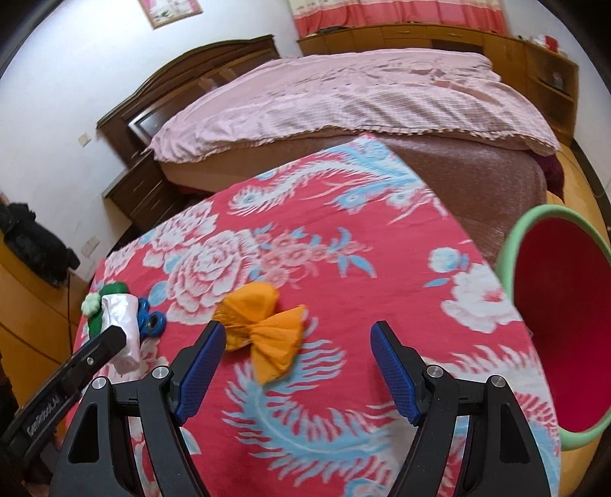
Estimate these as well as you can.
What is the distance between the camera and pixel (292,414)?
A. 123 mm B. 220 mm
A
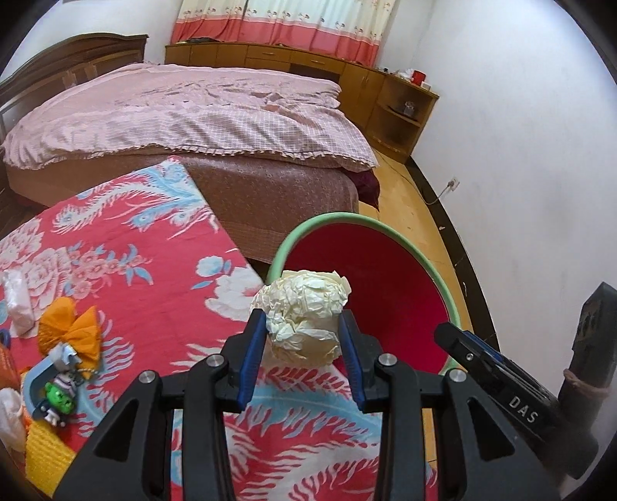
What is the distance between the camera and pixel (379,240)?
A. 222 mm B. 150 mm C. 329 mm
C
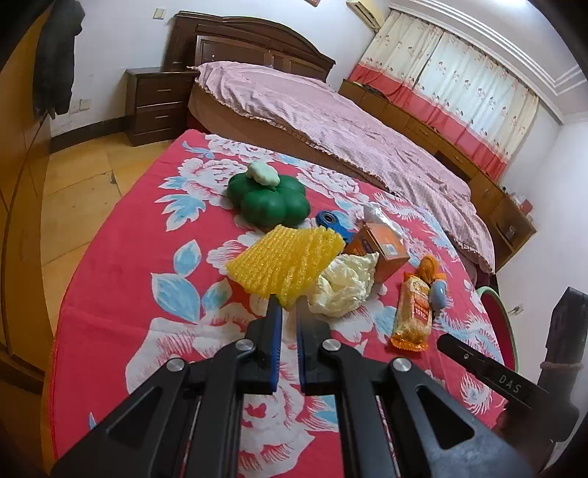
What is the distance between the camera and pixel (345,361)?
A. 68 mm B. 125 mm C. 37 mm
A
